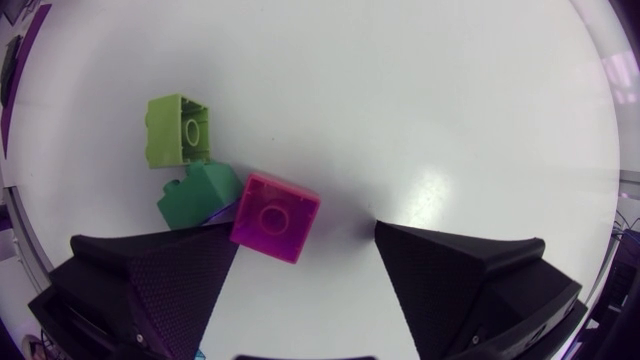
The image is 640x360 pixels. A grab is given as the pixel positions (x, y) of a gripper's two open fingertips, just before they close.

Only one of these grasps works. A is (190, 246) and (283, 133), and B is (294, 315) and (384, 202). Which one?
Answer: A

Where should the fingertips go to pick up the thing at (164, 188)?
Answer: [[193, 234], [255, 141]]

